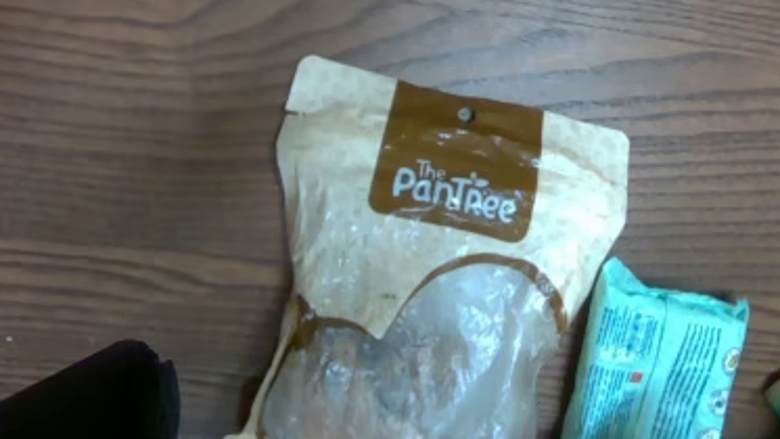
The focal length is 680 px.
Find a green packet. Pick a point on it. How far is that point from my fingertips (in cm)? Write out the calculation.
Where the fingertips would meet: at (485, 383), depth ≈ 9.5 cm
Green packet: at (645, 417), depth ≈ 30.8 cm
Ahead = object depth - fingertip depth = 30.8 - 9.5 = 21.3 cm
Right of the fingertips ≈ 7.1 cm
Down from the fingertips ≈ 9.1 cm
Distance = √(ahead² + right² + down²) = √(21.3² + 7.1² + 9.1²) = 24.2 cm
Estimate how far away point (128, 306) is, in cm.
29.1
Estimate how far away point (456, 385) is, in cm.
28.4
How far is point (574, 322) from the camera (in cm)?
32.4
